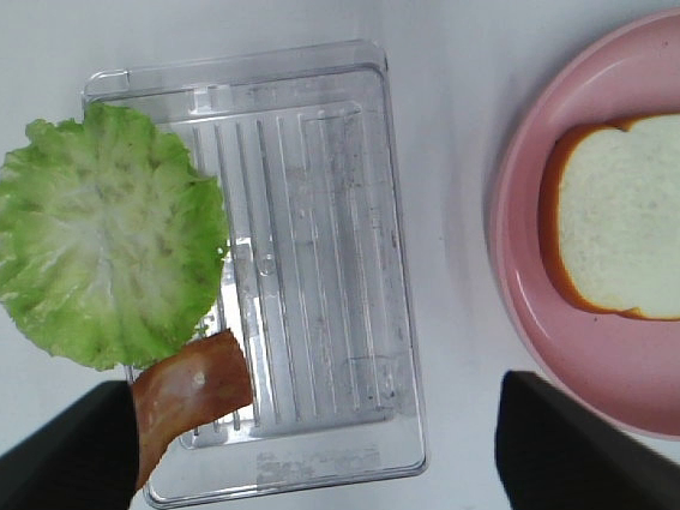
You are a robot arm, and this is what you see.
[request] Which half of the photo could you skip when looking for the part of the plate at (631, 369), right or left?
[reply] left
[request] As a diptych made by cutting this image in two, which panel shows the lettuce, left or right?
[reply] left
